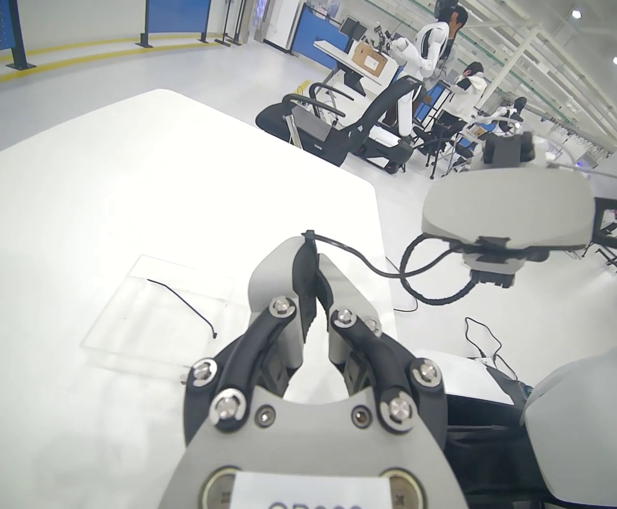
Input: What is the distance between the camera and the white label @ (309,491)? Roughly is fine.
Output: 4 cm.
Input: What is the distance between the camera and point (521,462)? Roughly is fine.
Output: 42 cm.
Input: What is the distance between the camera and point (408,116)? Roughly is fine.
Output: 206 cm.
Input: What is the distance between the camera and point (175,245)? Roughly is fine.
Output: 29 cm.
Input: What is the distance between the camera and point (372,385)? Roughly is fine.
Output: 7 cm.
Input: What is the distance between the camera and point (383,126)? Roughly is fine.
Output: 226 cm.
